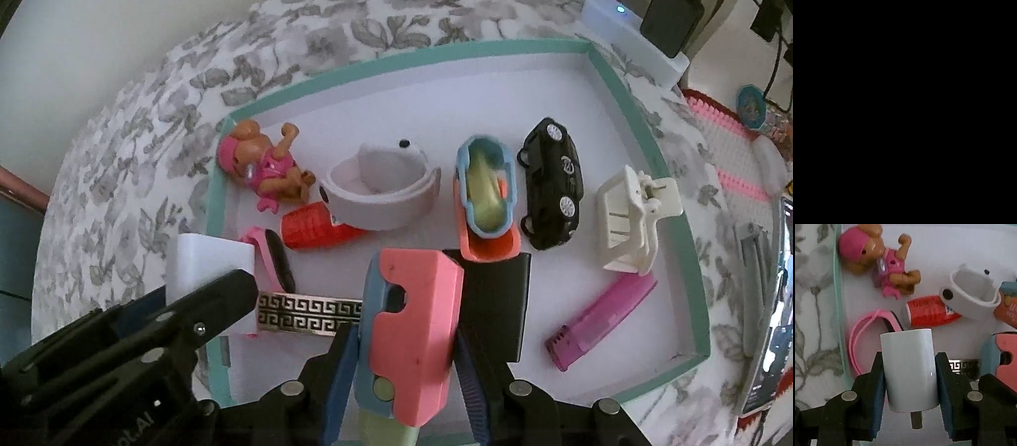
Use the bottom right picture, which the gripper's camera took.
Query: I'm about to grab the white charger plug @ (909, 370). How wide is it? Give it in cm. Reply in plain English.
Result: The real-world width of the white charger plug @ (909, 370) is close to 2.6 centimetres.
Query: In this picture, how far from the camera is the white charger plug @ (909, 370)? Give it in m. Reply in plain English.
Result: From the lens, the white charger plug @ (909, 370) is about 0.097 metres away.
